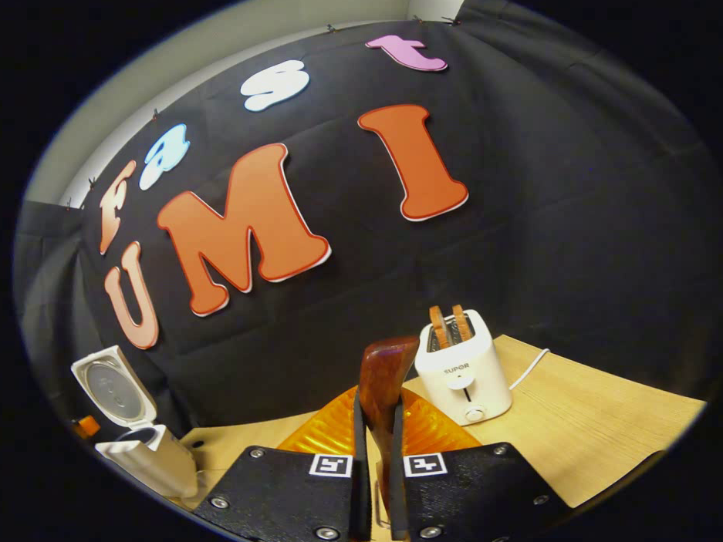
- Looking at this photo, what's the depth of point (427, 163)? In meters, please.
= 0.447
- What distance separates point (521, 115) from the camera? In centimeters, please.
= 36.6
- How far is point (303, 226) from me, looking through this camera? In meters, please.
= 0.455
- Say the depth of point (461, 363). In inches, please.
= 11.2
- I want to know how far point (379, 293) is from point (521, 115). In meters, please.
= 0.574
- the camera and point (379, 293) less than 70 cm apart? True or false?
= true
